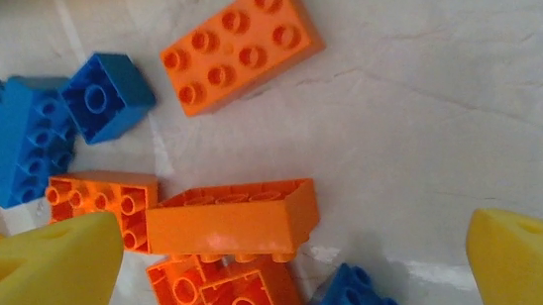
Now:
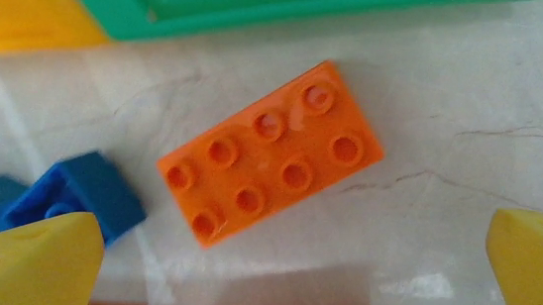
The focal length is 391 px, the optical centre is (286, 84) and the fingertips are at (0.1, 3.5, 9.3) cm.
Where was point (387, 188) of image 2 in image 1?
[328, 82]
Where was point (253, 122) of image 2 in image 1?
[221, 18]
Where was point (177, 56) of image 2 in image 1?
out of view
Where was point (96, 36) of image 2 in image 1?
out of view
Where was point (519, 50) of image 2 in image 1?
out of view
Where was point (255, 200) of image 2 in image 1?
[221, 76]
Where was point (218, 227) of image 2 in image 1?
[196, 96]
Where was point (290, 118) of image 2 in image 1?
[247, 15]
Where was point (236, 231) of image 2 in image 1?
[208, 99]
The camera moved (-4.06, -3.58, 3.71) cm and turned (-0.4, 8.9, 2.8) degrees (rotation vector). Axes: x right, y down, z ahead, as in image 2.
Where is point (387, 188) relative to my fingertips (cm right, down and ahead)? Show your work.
Match in image 1: (328, 82)
Lens distortion: small
Without the rotation = (328, 82) rotated by (0.4, -8.9, -2.8) degrees = (267, 79)
Shift in x = 267 - 387 = -120 px
Pixels from centre = 267 - 286 = -19 px
Depth = (focal length * move right - pixels from centre * move ahead) / shift = (391 * (-4.06) - (-19) * 3.71) / (-120) = (-1587.46 - (-70.49)) / (-120) = -1516.97 / (-120) = 12.6 cm
Right of the camera = (x - centre x) * depth / focal length = (387 - 286) * 12.6 / 391 = 3.3 cm
Down from the camera = (y - centre y) * depth / focal length = (188 - 84) * 12.6 / 391 = 3.4 cm
Offset = (right, down, depth) - fingertips = (3.3, 3.4, 12.6) - (0.1, 3.5, 9.3) = (3.2, -0.1, 3.3) cm
Between the fingers? no
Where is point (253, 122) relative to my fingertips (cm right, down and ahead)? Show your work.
Match in image 1: (221, 18)
Lens distortion: small
Without the rotation = (221, 18) rotated by (0.4, -8.9, -2.8) degrees = (153, 17)
Shift in y = 17 - 122 = -105 px
Pixels from centre = 17 - 84 = -67 px
Depth = (focal length * move down - pixels from centre * move ahead) / shift = (391 * (-3.58) - (-67) * 3.71) / (-105) = (-1399.78 - (-248.57)) / (-105) = -1151.21 / (-105) = 11.0 cm
Right of the camera = (x - centre x) * depth / focal length = (253 - 286) * 11.0 / 391 = -0.9 cm
Down from the camera = (y - centre y) * depth / focal length = (122 - 84) * 11.0 / 391 = 1.1 cm
Offset = (right, down, depth) - fingertips = (-0.9, 1.1, 11.0) - (0.1, 3.5, 9.3) = (-1.0, -2.4, 1.7) cm
Between the fingers? no
